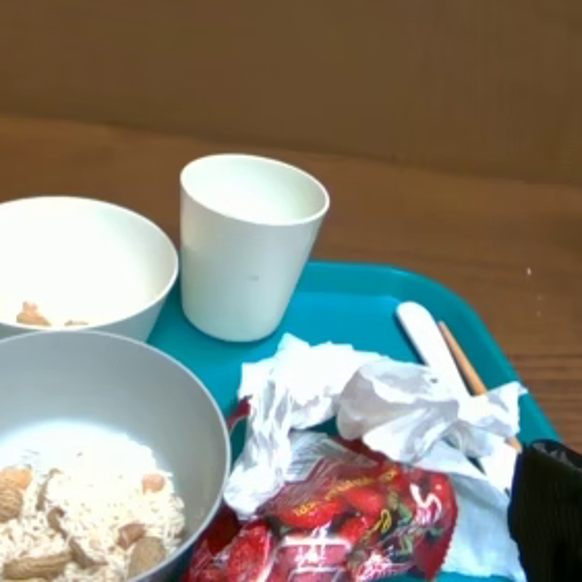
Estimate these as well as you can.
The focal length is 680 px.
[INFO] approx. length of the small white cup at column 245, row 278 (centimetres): 10.1
